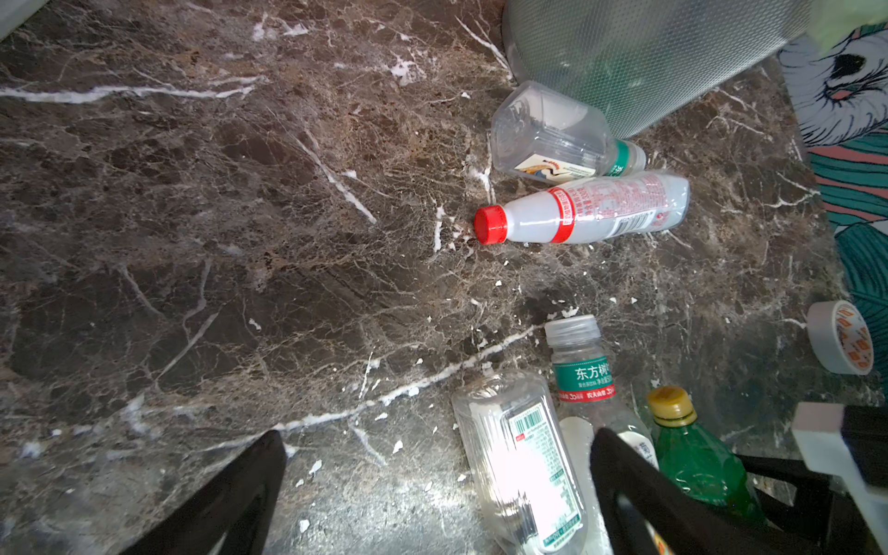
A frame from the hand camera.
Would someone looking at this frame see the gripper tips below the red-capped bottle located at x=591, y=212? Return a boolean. True.
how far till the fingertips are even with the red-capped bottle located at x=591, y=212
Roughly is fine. The red-capped bottle located at x=591, y=212: 0.19 m.
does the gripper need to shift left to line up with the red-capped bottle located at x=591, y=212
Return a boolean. false
